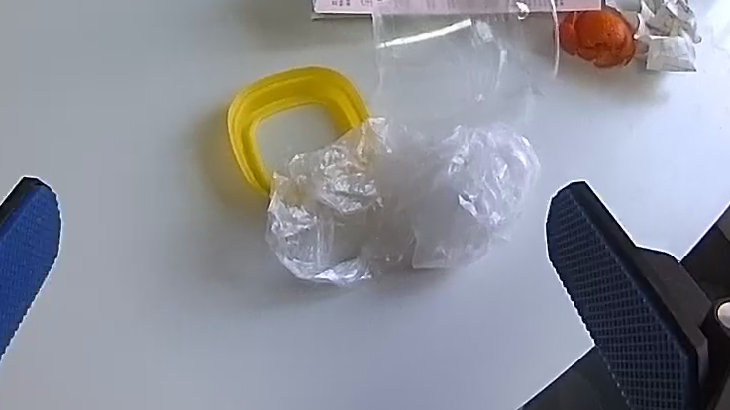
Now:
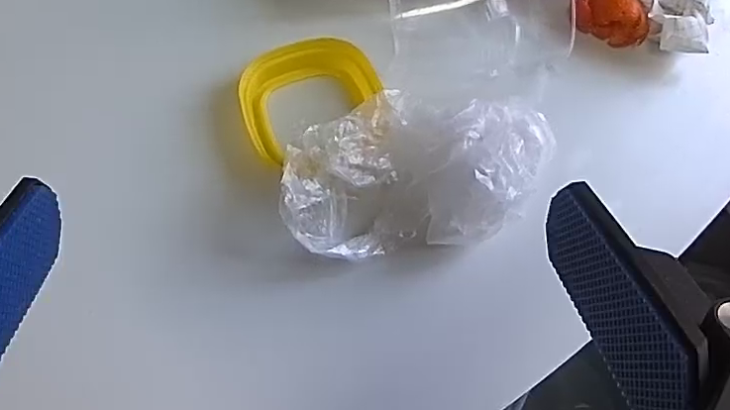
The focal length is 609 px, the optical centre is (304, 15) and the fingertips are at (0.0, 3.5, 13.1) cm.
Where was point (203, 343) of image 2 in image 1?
[196, 366]
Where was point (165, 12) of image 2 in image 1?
[155, 43]
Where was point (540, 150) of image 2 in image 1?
[524, 173]
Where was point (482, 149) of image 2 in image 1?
[466, 175]
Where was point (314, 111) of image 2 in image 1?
[302, 139]
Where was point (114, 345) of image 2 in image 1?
[109, 365]
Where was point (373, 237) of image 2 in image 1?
[360, 262]
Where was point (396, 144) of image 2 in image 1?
[382, 171]
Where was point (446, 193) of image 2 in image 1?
[431, 218]
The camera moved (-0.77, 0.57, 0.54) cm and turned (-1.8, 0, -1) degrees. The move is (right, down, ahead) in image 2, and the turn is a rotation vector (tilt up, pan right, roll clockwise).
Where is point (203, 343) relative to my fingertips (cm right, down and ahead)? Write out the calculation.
In image 1: (196, 366)
Lens distortion: too large to triangulate
Depth by eye ≈ 24.8 cm
Right of the camera ≈ -4.6 cm
Down from the camera ≈ 15.1 cm
Offset = (right, down, depth) − fingertips = (-4.6, 15.1, 24.8) − (0.0, 3.5, 13.1) = (-4.6, 11.6, 11.7) cm
Would the fingertips close on that exact spot? no
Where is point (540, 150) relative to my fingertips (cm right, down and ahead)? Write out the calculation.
In image 1: (524, 173)
Lens distortion: too large to triangulate
Depth by eye ≈ 28.0 cm
Right of the camera ≈ 11.7 cm
Down from the camera ≈ 6.7 cm
Offset = (right, down, depth) − fingertips = (11.7, 6.7, 28.0) − (0.0, 3.5, 13.1) = (11.7, 3.2, 14.9) cm
Would the fingertips close on that exact spot? no
